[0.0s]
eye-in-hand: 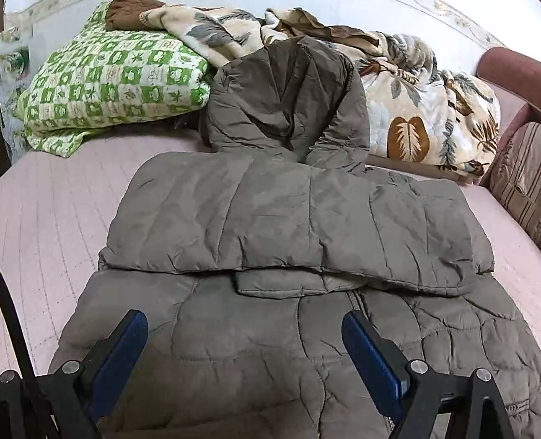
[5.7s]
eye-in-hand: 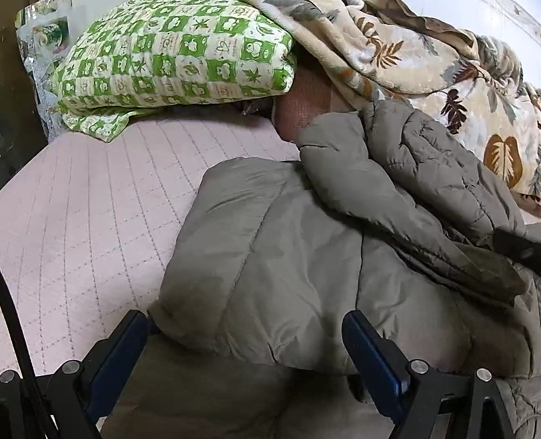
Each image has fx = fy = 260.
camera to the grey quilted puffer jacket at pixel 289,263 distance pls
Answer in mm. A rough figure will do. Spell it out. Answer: one hundred forty-four millimetres
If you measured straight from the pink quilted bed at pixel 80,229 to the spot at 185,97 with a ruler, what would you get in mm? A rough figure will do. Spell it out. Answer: two hundred sixty-eight millimetres
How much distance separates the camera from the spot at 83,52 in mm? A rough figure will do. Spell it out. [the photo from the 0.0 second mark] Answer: three hundred sixty-nine millimetres
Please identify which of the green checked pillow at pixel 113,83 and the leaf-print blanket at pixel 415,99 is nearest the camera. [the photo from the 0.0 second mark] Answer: the green checked pillow
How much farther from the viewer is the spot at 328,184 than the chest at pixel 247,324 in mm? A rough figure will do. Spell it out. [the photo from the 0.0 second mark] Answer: eighty-seven millimetres
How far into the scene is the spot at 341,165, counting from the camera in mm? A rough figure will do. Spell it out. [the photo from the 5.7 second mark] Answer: one hundred ninety-one millimetres
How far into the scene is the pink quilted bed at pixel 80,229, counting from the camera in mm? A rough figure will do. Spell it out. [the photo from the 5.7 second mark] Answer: two hundred forty millimetres
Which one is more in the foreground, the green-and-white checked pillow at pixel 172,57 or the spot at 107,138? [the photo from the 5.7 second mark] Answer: the green-and-white checked pillow at pixel 172,57
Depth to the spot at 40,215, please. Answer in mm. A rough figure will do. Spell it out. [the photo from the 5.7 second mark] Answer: two hundred fifty-two millimetres
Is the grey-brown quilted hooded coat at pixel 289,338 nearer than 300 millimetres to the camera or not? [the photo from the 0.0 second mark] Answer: yep
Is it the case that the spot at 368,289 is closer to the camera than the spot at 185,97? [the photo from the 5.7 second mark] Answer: yep
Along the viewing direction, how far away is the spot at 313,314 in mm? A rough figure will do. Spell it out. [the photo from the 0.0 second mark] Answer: one hundred ninety-eight millimetres
